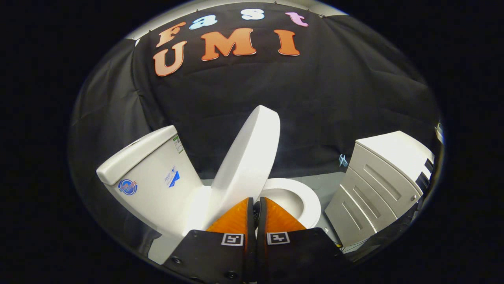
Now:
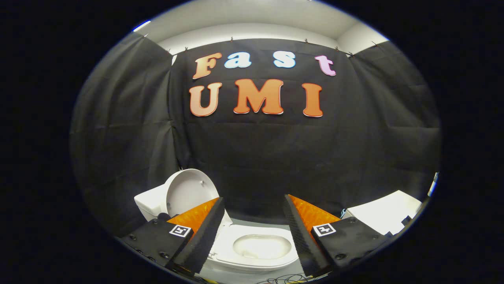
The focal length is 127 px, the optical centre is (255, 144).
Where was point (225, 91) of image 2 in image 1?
[191, 46]
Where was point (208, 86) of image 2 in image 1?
[173, 47]
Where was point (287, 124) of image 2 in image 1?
[262, 63]
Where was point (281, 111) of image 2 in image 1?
[254, 51]
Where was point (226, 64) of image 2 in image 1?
[191, 27]
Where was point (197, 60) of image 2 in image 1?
[160, 34]
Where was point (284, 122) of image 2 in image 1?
[258, 61]
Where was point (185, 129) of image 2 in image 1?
[154, 95]
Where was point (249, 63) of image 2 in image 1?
[215, 21]
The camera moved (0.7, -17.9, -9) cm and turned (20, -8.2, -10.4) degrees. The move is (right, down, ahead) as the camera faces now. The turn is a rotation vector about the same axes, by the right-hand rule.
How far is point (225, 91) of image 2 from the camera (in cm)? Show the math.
Same point in image 1: (191, 46)
Lens distortion: too large to triangulate
Depth by eye ≈ 103.1 cm
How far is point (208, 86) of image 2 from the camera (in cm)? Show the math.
Same point in image 1: (173, 47)
Lens distortion: too large to triangulate
Depth by eye ≈ 104.3 cm
